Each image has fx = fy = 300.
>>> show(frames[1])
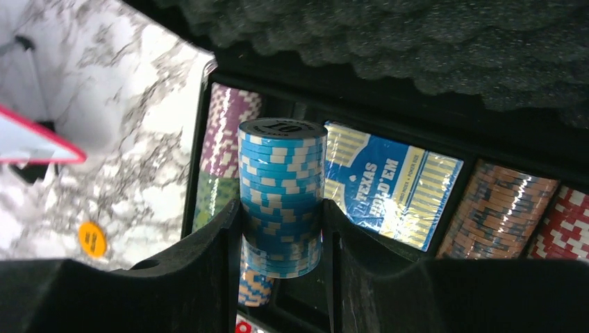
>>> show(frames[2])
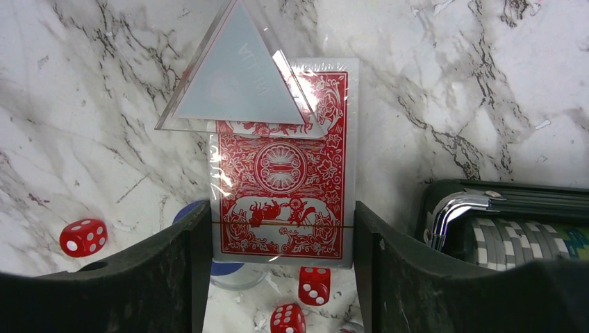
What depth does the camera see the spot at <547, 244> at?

118 millimetres.

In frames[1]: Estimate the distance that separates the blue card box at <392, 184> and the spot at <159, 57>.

248 millimetres.

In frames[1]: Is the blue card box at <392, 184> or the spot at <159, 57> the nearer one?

The blue card box at <392, 184>.

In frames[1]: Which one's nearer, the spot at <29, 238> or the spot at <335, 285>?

The spot at <335, 285>.

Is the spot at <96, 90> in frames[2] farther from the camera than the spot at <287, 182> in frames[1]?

Yes.

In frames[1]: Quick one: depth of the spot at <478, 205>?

168 millimetres.

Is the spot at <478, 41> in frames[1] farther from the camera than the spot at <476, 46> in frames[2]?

No.

